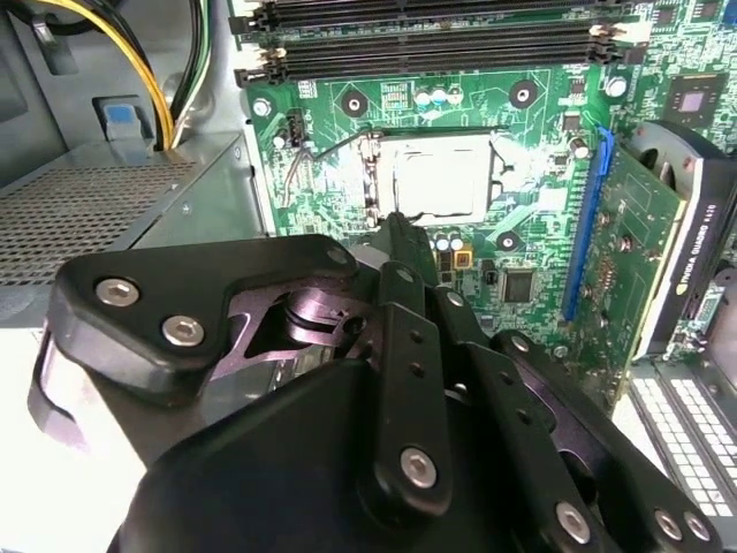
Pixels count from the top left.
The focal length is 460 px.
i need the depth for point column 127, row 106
0.227m
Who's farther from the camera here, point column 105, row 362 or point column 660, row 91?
point column 660, row 91
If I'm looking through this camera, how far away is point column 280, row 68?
0.195m
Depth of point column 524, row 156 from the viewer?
0.215m
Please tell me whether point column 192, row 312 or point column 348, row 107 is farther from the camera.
point column 348, row 107
